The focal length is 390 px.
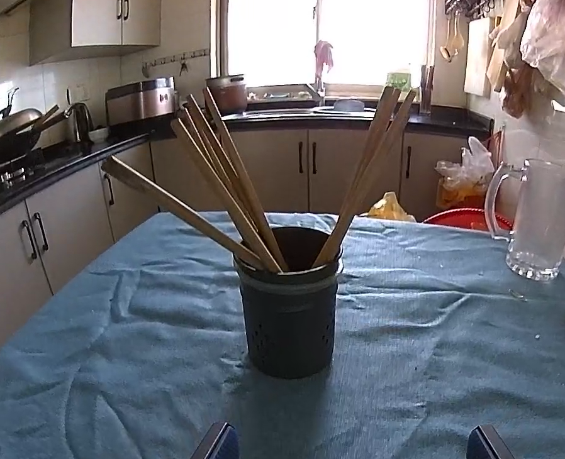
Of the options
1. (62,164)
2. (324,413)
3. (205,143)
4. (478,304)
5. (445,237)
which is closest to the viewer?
(324,413)

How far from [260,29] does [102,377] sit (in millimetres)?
2132

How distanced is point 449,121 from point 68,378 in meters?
1.563

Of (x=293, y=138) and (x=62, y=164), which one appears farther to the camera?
(x=293, y=138)

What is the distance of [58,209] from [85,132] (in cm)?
75.3

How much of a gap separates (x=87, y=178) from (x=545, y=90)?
1449 millimetres

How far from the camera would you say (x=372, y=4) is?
5.895 ft

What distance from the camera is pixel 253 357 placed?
308 mm

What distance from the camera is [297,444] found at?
234 mm

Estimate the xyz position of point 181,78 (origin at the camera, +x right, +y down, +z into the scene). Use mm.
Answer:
(-605, -898, 2093)

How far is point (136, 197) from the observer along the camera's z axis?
1621 millimetres

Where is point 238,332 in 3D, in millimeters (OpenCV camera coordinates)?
(-43, 96, 359)

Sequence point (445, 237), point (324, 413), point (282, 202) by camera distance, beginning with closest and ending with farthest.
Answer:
point (324, 413) → point (445, 237) → point (282, 202)

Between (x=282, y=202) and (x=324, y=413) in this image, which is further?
(x=282, y=202)

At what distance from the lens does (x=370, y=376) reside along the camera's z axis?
28.9 cm

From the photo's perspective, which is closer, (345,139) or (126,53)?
(345,139)

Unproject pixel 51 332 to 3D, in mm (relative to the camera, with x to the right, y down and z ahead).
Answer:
(-271, 97, 378)

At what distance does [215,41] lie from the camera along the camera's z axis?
2.017 metres

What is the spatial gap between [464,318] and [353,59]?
1896mm

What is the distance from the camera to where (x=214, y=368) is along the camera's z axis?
0.311 metres

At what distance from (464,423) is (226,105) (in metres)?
1.886

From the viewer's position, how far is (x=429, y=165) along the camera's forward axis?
1.420 meters

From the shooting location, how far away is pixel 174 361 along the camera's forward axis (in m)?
0.323
